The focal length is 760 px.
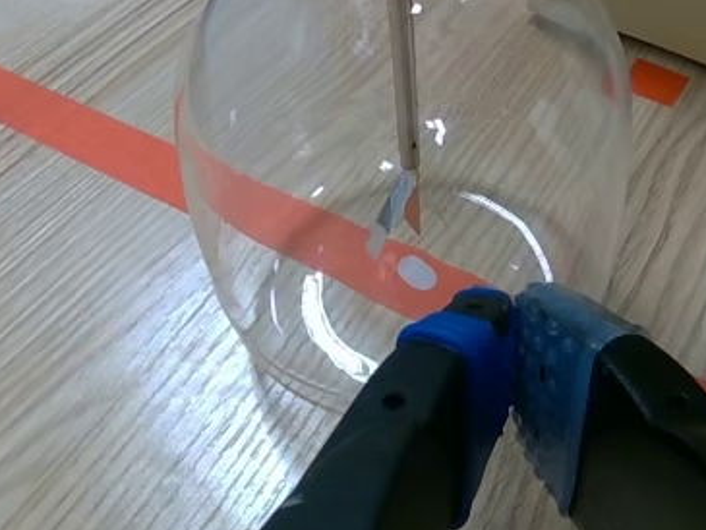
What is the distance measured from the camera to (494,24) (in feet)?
0.400

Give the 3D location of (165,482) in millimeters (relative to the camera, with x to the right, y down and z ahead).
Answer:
(-42, 49, 176)

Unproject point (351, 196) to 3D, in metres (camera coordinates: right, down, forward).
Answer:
(0.000, -0.012, 0.133)

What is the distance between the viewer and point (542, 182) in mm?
144

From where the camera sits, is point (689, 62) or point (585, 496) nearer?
point (585, 496)

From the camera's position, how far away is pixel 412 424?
0.285ft

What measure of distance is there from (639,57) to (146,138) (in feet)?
0.554

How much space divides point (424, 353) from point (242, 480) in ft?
0.285

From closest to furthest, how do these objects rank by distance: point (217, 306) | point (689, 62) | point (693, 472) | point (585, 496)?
1. point (693, 472)
2. point (585, 496)
3. point (217, 306)
4. point (689, 62)

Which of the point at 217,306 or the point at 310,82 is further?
the point at 217,306

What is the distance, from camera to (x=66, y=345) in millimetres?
203

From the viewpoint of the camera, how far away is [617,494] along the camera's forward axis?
9.4 centimetres

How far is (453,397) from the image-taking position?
3.90 inches

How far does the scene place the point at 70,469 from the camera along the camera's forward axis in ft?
0.593

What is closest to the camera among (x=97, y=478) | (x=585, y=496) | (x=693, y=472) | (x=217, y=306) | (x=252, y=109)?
(x=693, y=472)

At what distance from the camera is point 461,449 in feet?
0.351

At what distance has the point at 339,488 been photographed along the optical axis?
7.6 centimetres

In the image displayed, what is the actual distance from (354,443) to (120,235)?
0.521ft

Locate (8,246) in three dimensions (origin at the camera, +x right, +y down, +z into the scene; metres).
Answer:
(-0.096, -0.005, 0.226)

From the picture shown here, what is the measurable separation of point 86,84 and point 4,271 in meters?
0.081

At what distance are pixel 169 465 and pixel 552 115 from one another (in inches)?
4.53

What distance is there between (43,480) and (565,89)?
14.2 centimetres

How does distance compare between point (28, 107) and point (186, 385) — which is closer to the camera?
point (186, 385)
